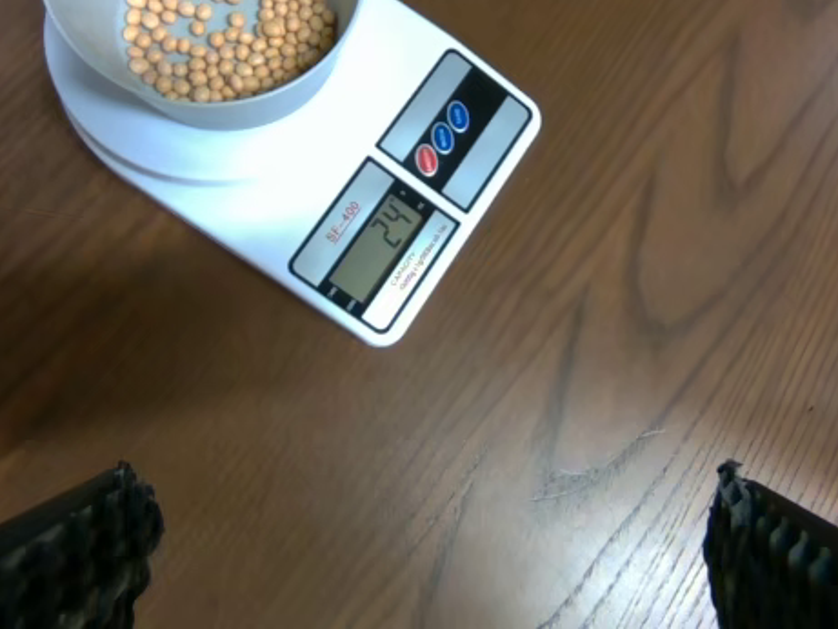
Moving straight along its axis, the tool tip reaches the level of the display after 18.8 centimetres.
The remaining forward travel before the fingers are even with the bowl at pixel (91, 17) is 18.8 centimetres.
Distance from the fingertips to the scale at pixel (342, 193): 20.6 centimetres.
Lining my fingers up with the display takes a sideways move of 3.1 centimetres to the left.
For alignment with the bowl, the direction of travel is left.
